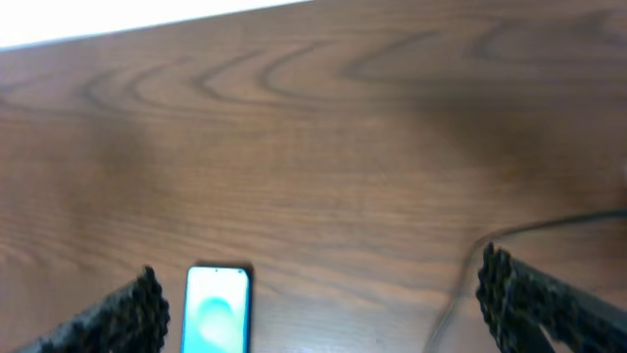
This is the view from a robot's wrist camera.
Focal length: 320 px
jaw tips to the phone near (218, 292) forward along the tool axis: 0.18 m
the phone near (218, 292) lateral side vs the fingertips: Left
the phone near (218, 292) height off gripper centerline, wrist view: Down 0.18 m
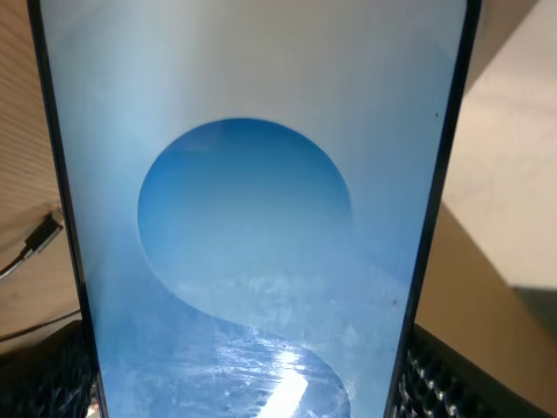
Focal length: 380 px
the phone near (252, 116) height off gripper centerline, wrist view: Up 0.06 m
